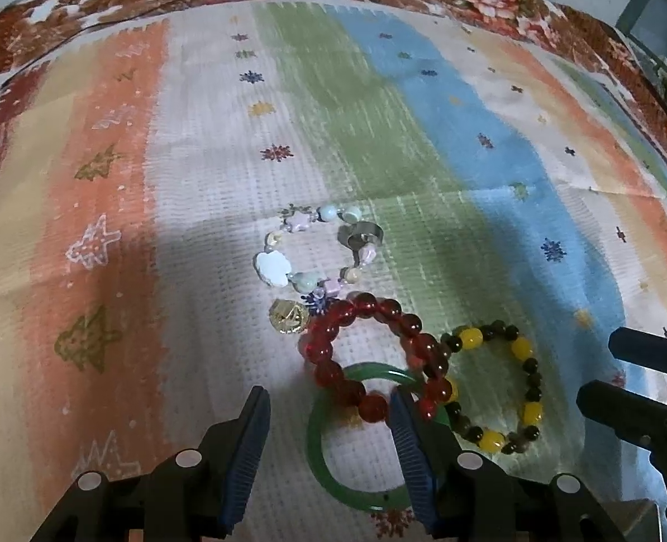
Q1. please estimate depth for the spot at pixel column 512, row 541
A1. about 43 mm

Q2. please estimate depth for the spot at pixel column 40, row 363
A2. about 135 mm

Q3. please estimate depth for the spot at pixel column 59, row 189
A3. about 194 mm

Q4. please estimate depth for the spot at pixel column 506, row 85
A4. about 376 mm

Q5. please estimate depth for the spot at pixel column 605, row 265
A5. about 241 mm

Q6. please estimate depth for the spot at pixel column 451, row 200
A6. about 239 mm

